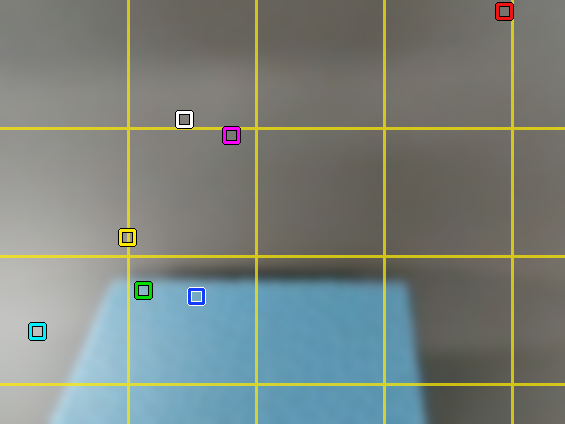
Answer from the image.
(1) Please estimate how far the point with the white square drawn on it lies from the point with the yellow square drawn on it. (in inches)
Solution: Best guess: 1.2 in.
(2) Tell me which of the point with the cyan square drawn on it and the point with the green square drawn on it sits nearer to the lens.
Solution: Should be the point with the green square drawn on it.
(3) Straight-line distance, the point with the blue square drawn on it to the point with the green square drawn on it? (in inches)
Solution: It's about 0.4 in.
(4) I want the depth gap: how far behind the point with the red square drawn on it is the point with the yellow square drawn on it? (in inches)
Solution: It's 1.0 in farther away.
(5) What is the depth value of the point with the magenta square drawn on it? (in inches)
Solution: Around 6.4 in.
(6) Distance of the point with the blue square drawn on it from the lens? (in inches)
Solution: 6.2 in, roughly.
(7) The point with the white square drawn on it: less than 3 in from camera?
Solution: nope
